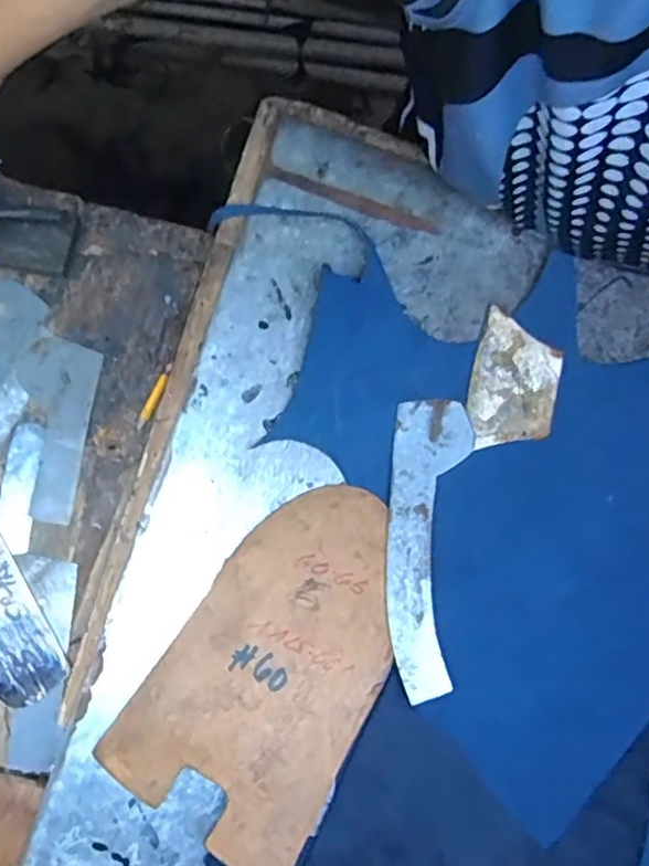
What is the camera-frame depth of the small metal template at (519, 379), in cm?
50.9
